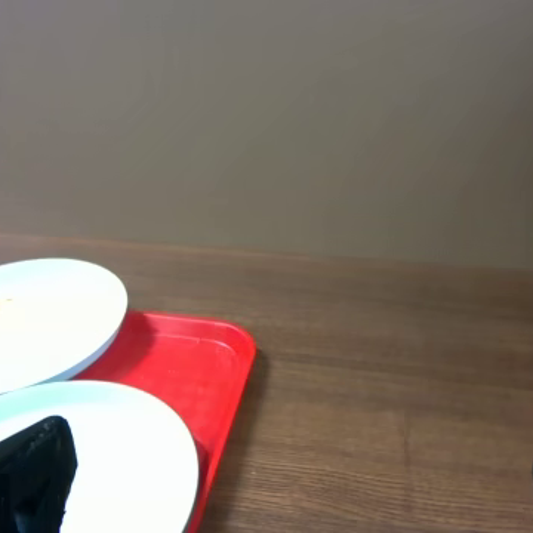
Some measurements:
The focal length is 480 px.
[request] After a 100 millimetres push forward along its pointing axis, is the end effector still shy of the back plate near (8,329)?
[reply] yes
[request] After a 400 millimetres push forward along its pointing axis, is the end effector still shy of the tray near (213,372)?
[reply] no
[request] With respect to the gripper, is the back plate near (8,329) located on the left or on the right?
[reply] left
